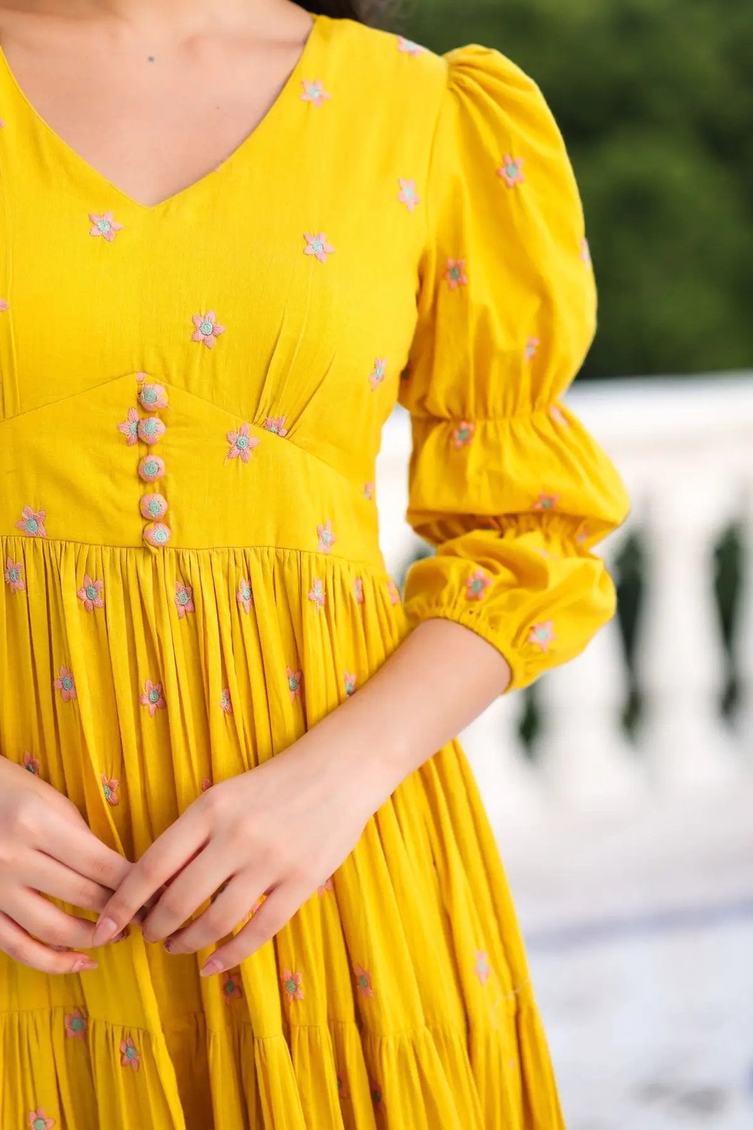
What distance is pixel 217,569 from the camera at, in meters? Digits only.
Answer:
1.009
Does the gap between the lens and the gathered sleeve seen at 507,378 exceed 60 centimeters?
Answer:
yep
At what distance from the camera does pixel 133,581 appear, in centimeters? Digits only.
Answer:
99.6
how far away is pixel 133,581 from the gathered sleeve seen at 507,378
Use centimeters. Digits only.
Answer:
24.3
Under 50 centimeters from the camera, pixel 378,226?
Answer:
nope
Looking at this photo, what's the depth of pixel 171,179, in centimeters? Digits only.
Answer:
101.3
